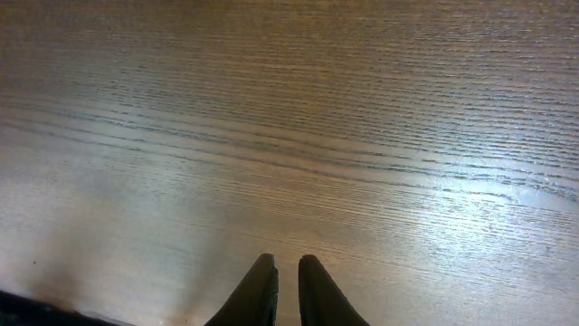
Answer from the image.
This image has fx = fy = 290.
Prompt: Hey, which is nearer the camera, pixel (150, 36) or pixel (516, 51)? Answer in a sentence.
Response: Between pixel (516, 51) and pixel (150, 36), the nearer to the camera turns out to be pixel (516, 51).

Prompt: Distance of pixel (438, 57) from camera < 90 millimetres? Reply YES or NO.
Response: NO

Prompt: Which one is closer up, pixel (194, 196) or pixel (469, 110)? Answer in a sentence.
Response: In the comparison between pixel (194, 196) and pixel (469, 110), the closer to the camera is pixel (469, 110).

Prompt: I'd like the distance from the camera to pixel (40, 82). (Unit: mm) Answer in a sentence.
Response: Pixel (40, 82) appears at a camera distance of 209 millimetres.

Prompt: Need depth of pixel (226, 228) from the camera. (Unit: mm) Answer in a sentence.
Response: Measured from the camera, pixel (226, 228) is 244 millimetres away.

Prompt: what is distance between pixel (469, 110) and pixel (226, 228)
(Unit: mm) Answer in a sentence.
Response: distance from pixel (469, 110) to pixel (226, 228) is roughly 191 millimetres

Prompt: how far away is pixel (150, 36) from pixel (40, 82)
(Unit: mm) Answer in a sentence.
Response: A string stretched from pixel (40, 82) to pixel (150, 36) would measure 107 millimetres.

